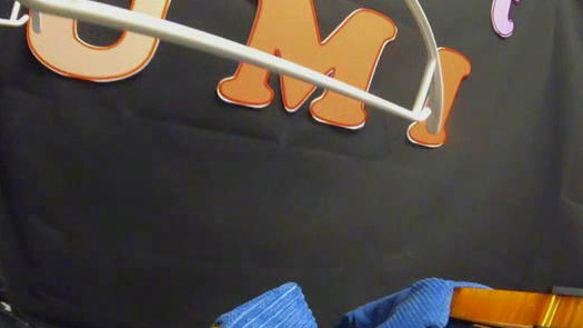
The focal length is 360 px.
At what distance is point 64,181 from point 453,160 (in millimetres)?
923

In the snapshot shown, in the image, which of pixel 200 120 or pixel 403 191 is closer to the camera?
pixel 200 120

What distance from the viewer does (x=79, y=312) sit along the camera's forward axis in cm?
74.9

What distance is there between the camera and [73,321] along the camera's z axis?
75.6cm

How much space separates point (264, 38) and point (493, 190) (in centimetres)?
81.3

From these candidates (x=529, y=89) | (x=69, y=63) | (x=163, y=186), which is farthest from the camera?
(x=529, y=89)

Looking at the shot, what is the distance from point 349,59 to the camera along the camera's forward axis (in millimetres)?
703

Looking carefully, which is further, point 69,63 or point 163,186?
point 163,186

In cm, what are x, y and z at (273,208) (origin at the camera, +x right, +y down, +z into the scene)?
(-3.7, 11.0, 76.8)

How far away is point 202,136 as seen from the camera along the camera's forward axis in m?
0.67

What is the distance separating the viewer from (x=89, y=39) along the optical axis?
1.717ft

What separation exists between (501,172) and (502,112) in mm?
201

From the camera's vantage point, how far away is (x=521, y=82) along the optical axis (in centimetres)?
84.3

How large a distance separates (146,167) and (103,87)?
0.20 metres

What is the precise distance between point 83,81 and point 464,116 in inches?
34.43

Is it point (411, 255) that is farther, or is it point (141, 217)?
point (411, 255)

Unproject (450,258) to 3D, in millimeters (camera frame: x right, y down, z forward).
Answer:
(505, 331, 1001)

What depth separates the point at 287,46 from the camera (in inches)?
25.24

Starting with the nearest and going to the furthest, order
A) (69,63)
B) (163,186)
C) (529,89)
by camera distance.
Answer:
(69,63)
(163,186)
(529,89)

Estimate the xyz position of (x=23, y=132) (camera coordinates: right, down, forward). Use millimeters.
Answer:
(-520, -68, 550)

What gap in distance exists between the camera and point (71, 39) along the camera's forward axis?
50.9 cm

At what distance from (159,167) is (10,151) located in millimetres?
323

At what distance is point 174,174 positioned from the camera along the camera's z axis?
0.68 m
